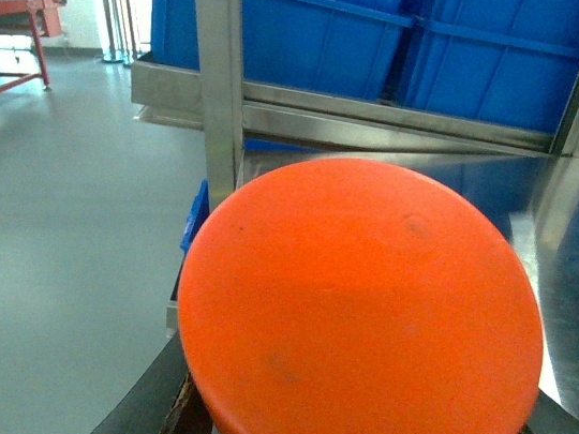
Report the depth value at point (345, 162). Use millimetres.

Looks like 72 mm.

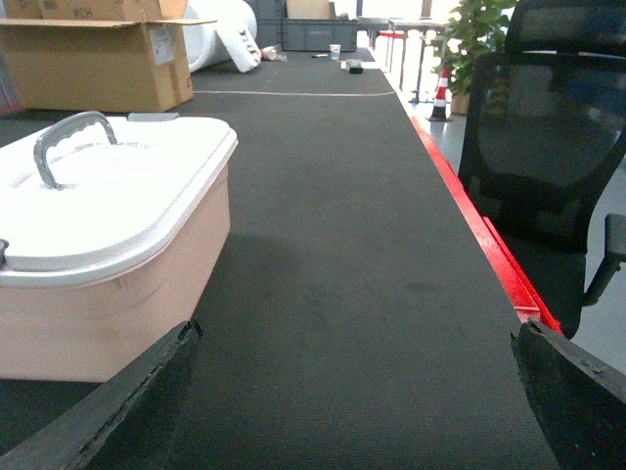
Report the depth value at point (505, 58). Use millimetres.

Looks like 1204 mm.

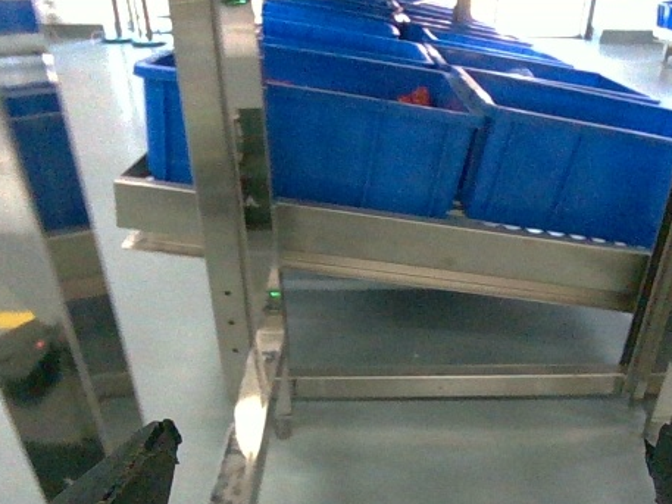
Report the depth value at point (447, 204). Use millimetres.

Looks like 900 mm.

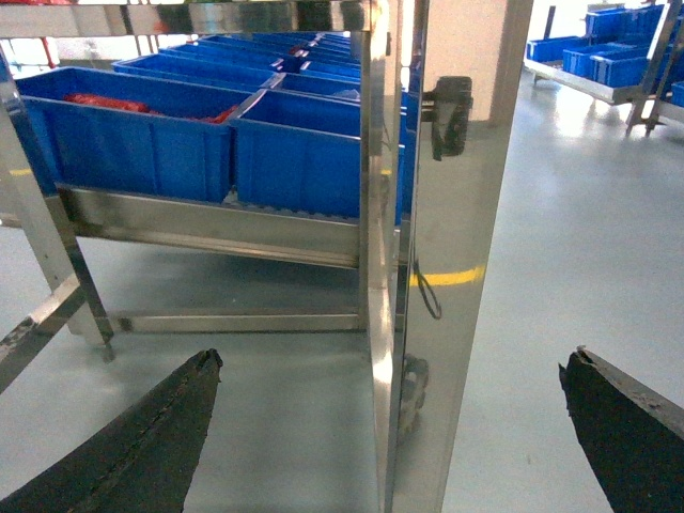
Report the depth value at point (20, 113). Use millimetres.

Looks like 676 mm.

